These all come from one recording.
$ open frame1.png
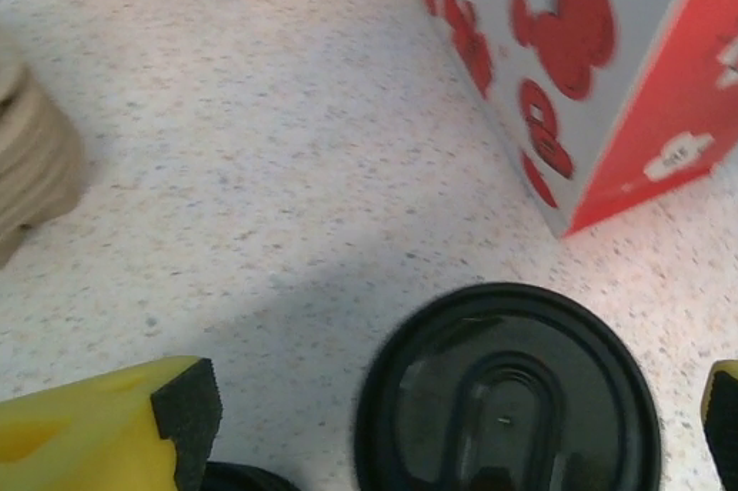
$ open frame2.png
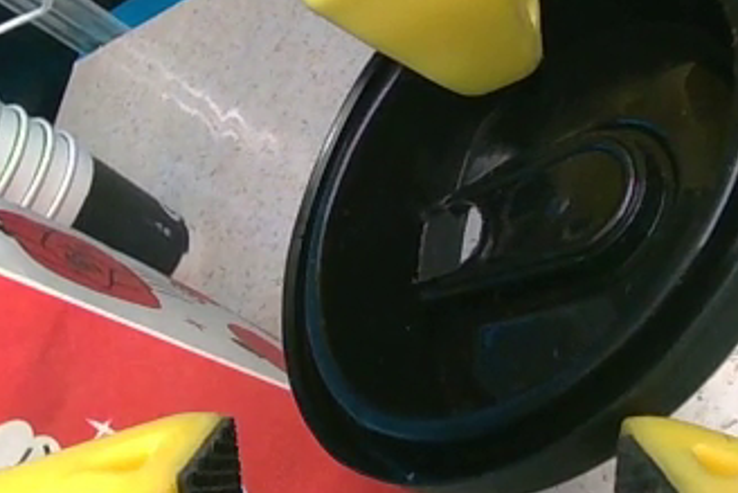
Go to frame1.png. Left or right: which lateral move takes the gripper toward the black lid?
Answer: Right
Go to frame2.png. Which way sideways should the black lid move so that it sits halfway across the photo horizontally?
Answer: Left
